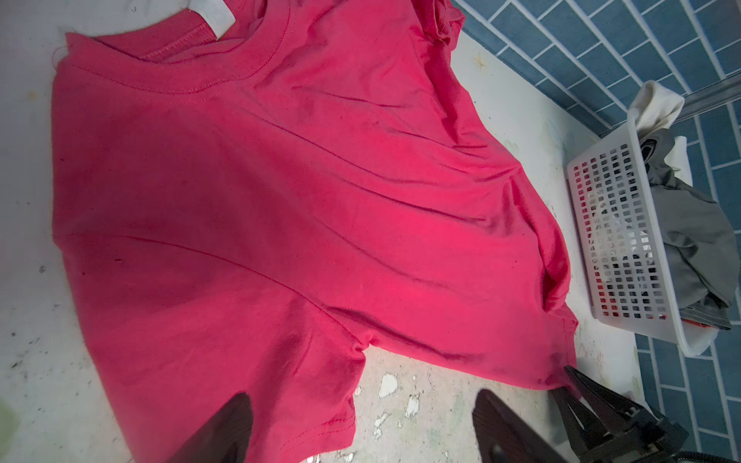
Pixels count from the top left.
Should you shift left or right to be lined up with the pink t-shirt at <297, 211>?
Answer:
Left
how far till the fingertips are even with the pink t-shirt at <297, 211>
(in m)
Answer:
About 0.151 m
